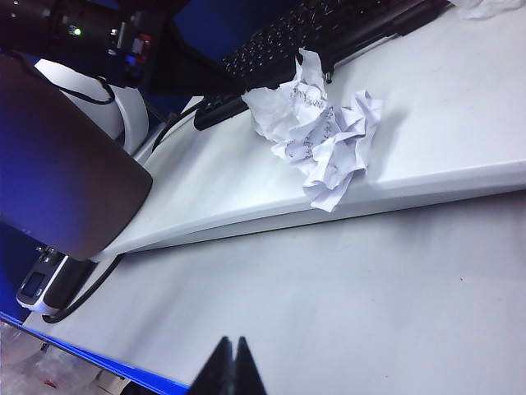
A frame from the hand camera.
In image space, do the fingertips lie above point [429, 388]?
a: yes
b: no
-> a
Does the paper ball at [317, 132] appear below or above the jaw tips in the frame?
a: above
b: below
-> a
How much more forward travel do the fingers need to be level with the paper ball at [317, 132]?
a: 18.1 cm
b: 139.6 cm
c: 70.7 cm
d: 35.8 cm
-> a
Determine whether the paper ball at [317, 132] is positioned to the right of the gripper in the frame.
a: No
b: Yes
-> b
